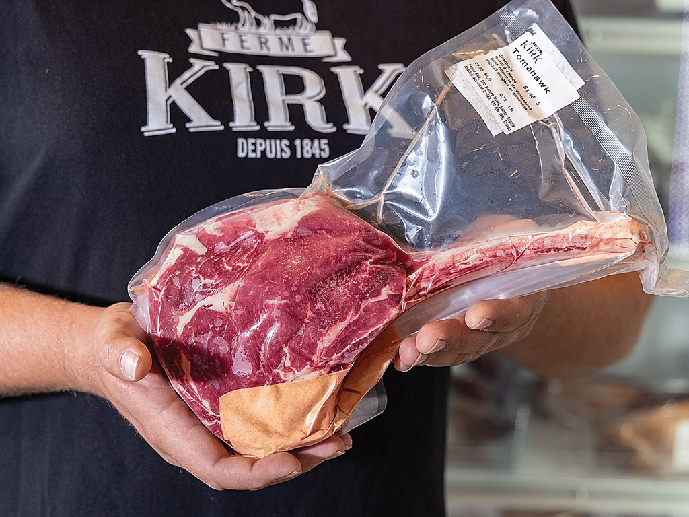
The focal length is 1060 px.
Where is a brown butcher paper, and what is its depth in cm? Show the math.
Location: (303, 404)
Edges: (225, 439), (396, 351)
Size in pixels = √((396 - 225)² + (439 - 351)²) = 192 px
True size ≈ 15.4 cm
Depth = focal length × true size / size in pixels = 1060 × 15.4 / 192 = 85.0 cm
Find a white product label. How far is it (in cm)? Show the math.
Location: (517, 82)
Edges: (459, 90), (576, 74)
Size in pixels = √((576 - 459)² + (90 - 74)²) = 118 px
True size ≈ 9.5 cm
Depth = focal length × true size / size in pixels = 1060 × 9.5 / 118 = 85.3 cm
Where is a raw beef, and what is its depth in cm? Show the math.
Location: (310, 291)
Edges: (151, 326), (634, 223)
Size in pixels = √((634 - 151)² + (326 - 223)²) = 494 px
True size ≈ 39.3 cm
Depth = focal length × true size / size in pixels = 1060 × 39.3 / 494 = 84.3 cm
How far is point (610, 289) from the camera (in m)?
1.188
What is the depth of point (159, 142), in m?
1.029
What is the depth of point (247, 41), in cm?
107.7
